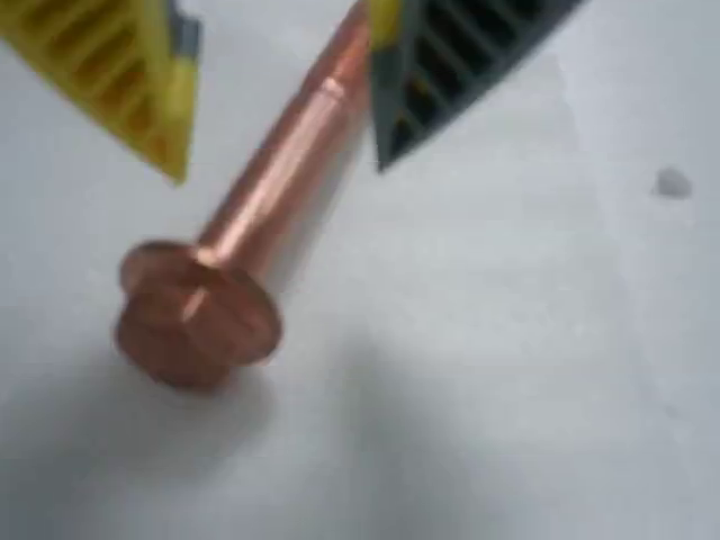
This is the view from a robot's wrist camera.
Could you check if point (x=502, y=521) is closer to the camera than 0.1m? (Y/N)
N.
What distance is point (x=311, y=59) from the camera at (m)?
0.122m.
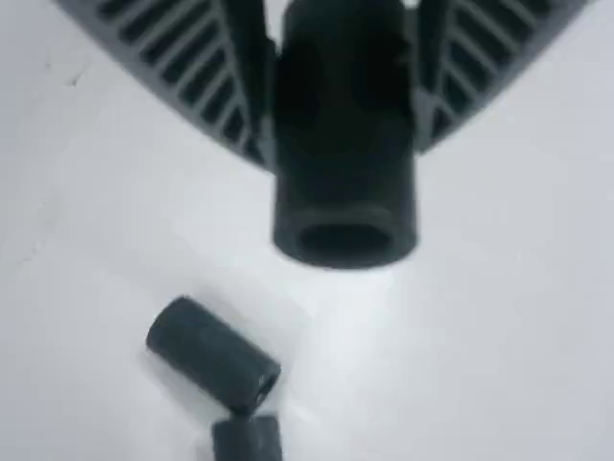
Could you check if point (x=581, y=120) is closer to the camera than 0.5m? (Y/N)
Y.
What distance is point (x=555, y=325) from the camera at (m)?
0.256m.
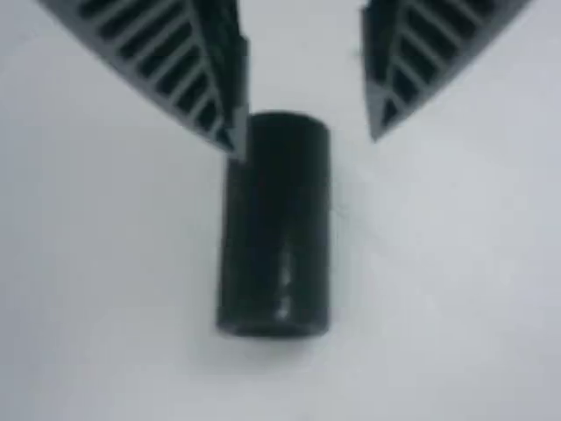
Could you check if point (x=502, y=337) is closer to the camera than 0.33m? (Y/N)
Y.
What distance is point (x=540, y=301) from the camera at (m)?
0.172m.
